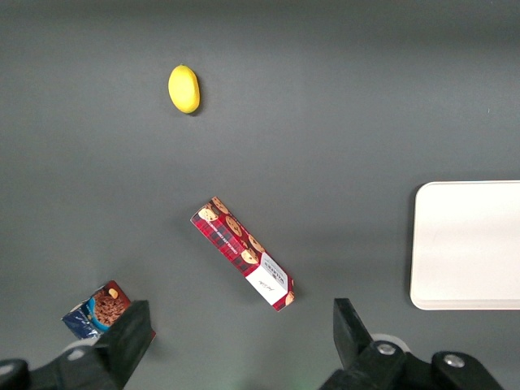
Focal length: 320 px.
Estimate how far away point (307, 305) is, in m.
0.665
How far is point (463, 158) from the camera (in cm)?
60.5
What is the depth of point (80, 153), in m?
0.613
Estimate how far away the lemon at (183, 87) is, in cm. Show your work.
Actual span ≈ 8.5 cm
Opposite edges: (180, 64), (187, 114)
Apparent span = sqrt((187 - 180)^2 + (114 - 64)^2) = 50 px
Distance = focal length * actual span / apparent span = 320 * 8.5 / 50 = 54.4 cm
